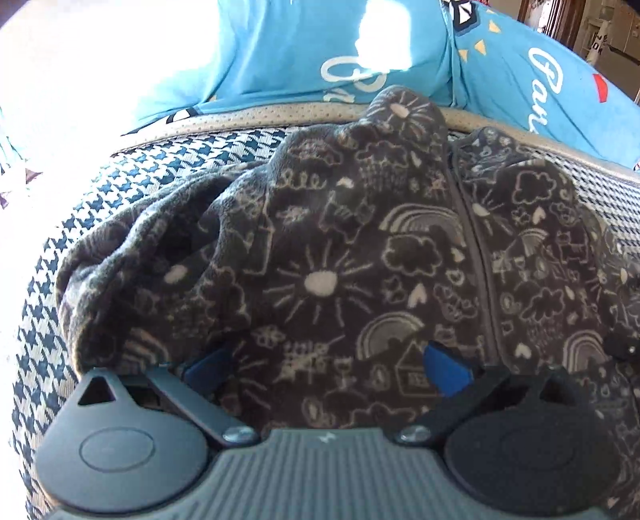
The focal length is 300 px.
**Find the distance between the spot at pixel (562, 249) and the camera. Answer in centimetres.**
~19.8 cm.

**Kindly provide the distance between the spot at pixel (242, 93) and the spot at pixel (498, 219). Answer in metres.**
~0.291 m.

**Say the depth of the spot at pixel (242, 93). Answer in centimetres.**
~28.1 cm.

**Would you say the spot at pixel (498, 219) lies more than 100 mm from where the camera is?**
Yes.

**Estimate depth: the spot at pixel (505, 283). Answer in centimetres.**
~18.0 cm.

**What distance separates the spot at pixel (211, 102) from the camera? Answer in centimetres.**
~27.3 cm.

